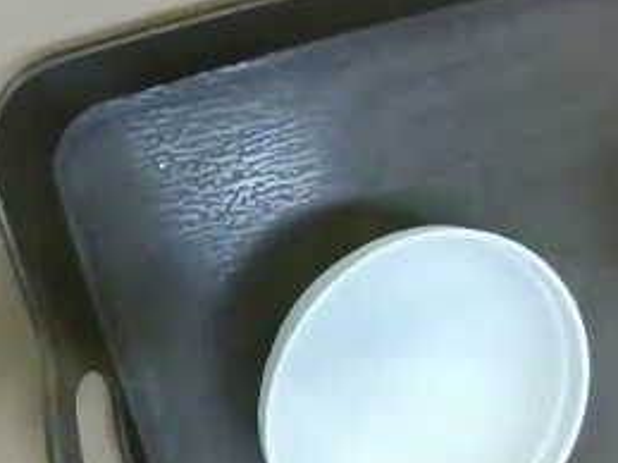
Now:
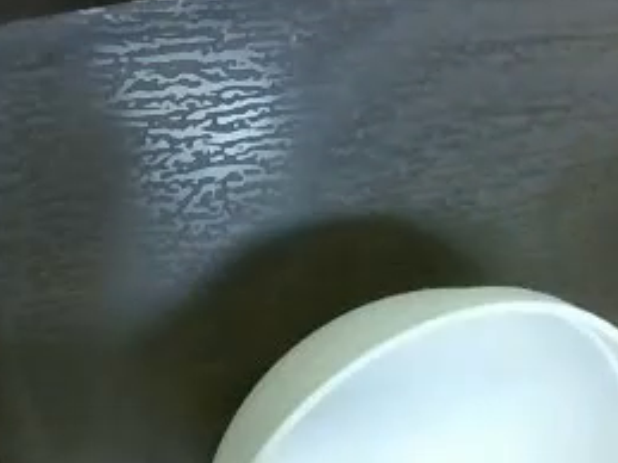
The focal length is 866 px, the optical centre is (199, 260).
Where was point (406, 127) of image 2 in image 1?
[373, 137]
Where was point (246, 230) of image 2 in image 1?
[275, 217]
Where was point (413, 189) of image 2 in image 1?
[385, 178]
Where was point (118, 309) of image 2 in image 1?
[194, 280]
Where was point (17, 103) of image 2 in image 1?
[114, 152]
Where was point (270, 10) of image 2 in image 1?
[270, 72]
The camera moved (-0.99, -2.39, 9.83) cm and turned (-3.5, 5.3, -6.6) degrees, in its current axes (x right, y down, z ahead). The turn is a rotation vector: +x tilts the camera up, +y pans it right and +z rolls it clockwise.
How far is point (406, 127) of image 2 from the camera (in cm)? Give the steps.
Same point in image 1: (373, 137)
Lens distortion: small
Without the rotation = (373, 137) rotated by (3.5, -5.3, 6.6) degrees = (308, 101)
Disparity in x = 308 - 406 = -98 px
Pixels from centre = 308 - 199 = 109 px
Depth = (focal length * move right - pixels from centre * move ahead) / disparity = (866 * (-0.99) - 109 * 9.83) / (-98) = (-857.34 - 1071.47) / (-98) = -1928.81 / (-98) = 19.7 cm
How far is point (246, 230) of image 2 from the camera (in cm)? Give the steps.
Same point in image 1: (275, 217)
Lens distortion: small
Without the rotation = (275, 217) rotated by (3.5, -5.3, 6.6) degrees = (203, 169)
Disparity in y = 169 - 230 = -61 px
Pixels from centre = 169 - 260 = -91 px
Depth = (focal length * move down - pixels from centre * move ahead) / disparity = (866 * (-2.39) - (-91) * 9.83) / (-61) = (-2069.74 - (-894.53)) / (-61) = -1175.21 / (-61) = 19.3 cm
